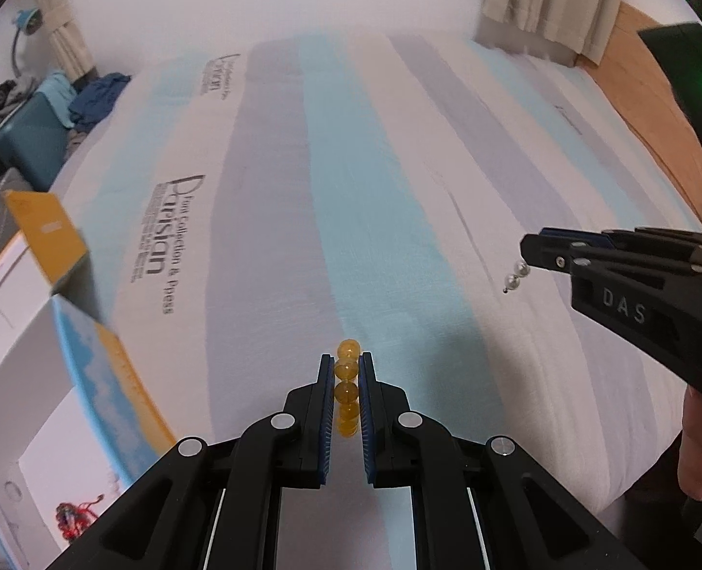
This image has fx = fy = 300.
Quick check: how far is the spot at pixel 282,230 from the spot at pixel 157,317 (m)?
0.192 m

What's the range from the camera to the spot at pixel 157,317 (m)?
0.301 m

How far does the camera sit from the spot at pixel 470,363 (m)?
0.288 m

